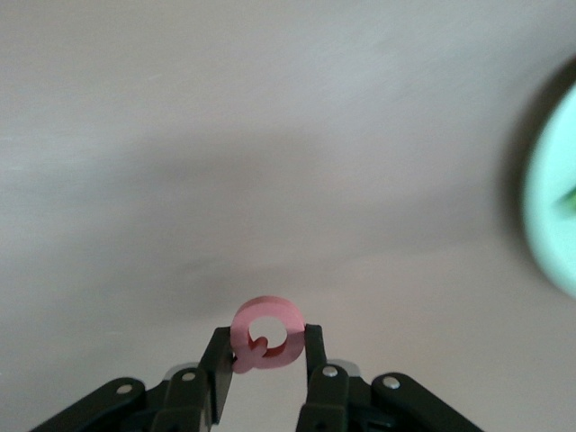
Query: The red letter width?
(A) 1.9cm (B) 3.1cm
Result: B
